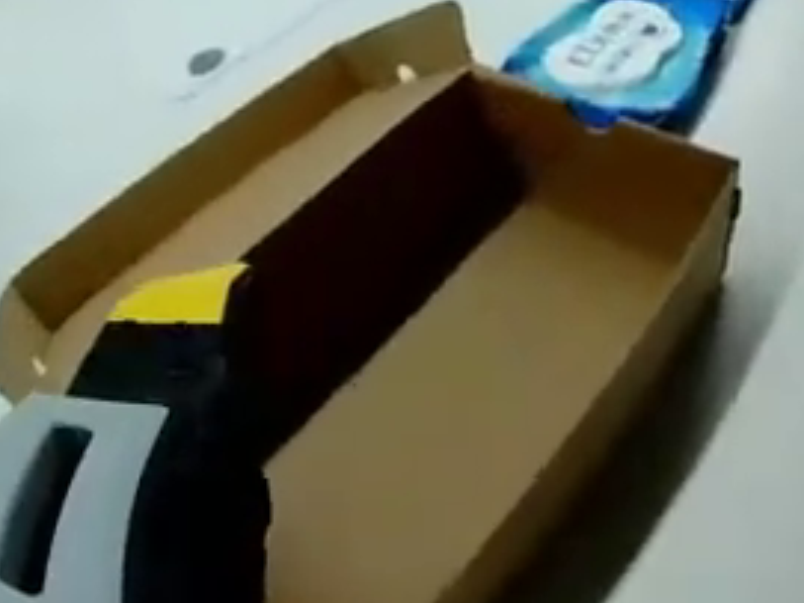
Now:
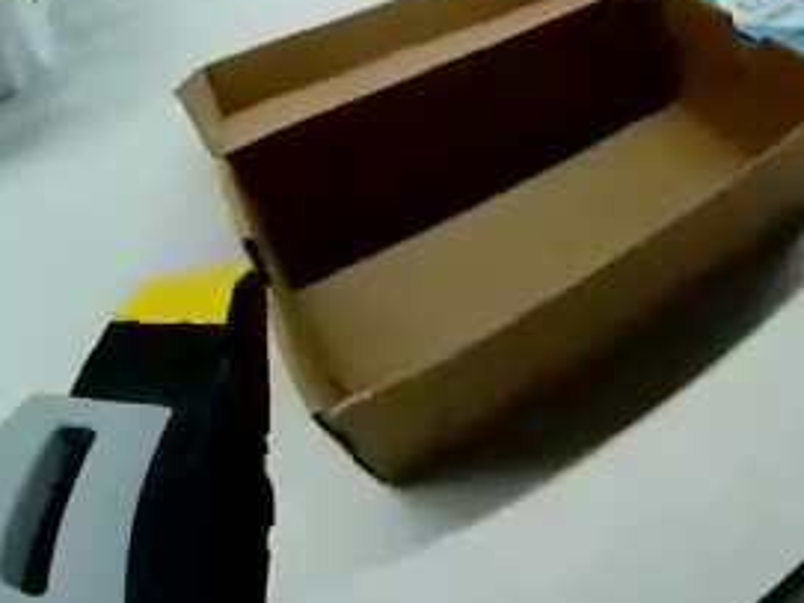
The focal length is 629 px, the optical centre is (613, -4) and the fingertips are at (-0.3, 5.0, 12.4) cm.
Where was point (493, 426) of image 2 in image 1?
out of view
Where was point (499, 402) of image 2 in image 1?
out of view
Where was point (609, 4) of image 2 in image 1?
[425, 111]
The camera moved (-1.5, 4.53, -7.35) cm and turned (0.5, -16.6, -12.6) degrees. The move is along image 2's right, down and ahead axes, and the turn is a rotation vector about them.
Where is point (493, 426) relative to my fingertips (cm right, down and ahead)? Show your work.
In image 1: out of view, so can't triangulate
Depth by eye ≈ 22.4 cm
Right of the camera ≈ -5.2 cm
Down from the camera ≈ 18.8 cm
From the fingertips = (right, down, depth) - fingertips = (-5.2, 18.8, 22.4) - (-0.3, 5.0, 12.4) = (-4.9, 13.8, 10.0) cm
Is that point where the fingertips would close? no
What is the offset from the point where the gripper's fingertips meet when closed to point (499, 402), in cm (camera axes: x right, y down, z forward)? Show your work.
In image 1: out of view, so can't triangulate
Depth by eye ≈ 21.6 cm
Right of the camera ≈ -4.7 cm
Down from the camera ≈ 16.7 cm
From the fingertips = (right, down, depth) - fingertips = (-4.7, 16.7, 21.6) - (-0.3, 5.0, 12.4) = (-4.4, 11.7, 9.2) cm
Is that point where the fingertips would close? no
